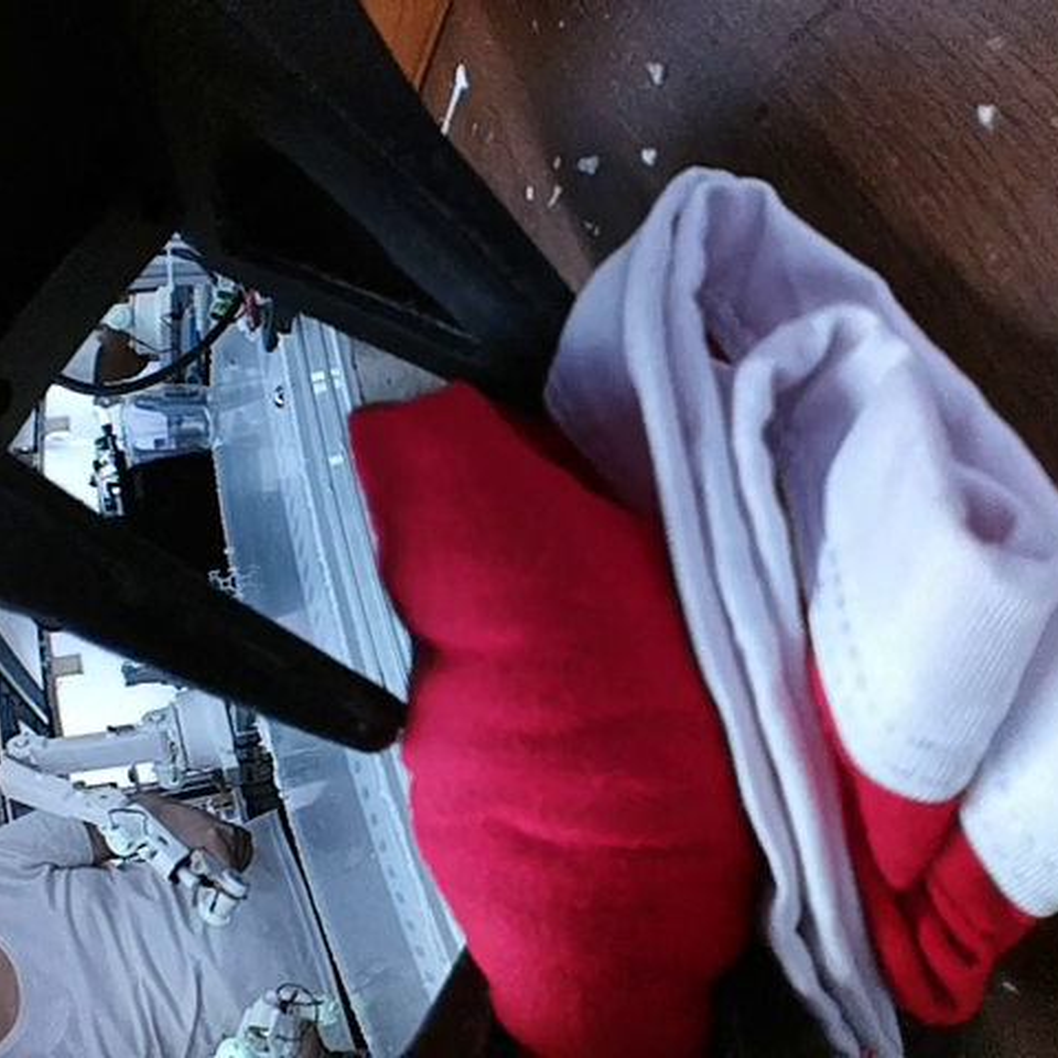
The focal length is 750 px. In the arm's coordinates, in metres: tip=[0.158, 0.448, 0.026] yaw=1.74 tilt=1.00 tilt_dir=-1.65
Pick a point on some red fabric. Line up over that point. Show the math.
Red fabric: pixel (583, 832)
Going straight down, the gripper lands at: (710, 883)
Offset right in the image ≈ 0.021 m (as if seen from straight overhead; perspective puts the point's pixel left of the landing spot)
Offset up in the image ≈ 0.036 m
Image right, in the arm's axes = (cos(yaw), sin(yaw)) = (cos(1.74), sin(1.74)) = (-0.168, 0.986)
Image up, in the arm's axes = (-sin(yaw), cos(yaw)) = (-0.986, -0.168)
Move = offset right × image right + offset up × image up = 0.021 × (-0.168, 0.986) + 0.036 × (-0.986, -0.168) = (-0.039, 0.015) m
Target = tip + move = (0.158, 0.448) + (-0.039, 0.015) = (0.119, 0.463) m
Length of the move = √((-0.039)² + 0.015²) = 0.042 m
Lined up before the move (within 0.02 m)? 0.042 ≥ 0.02, so no
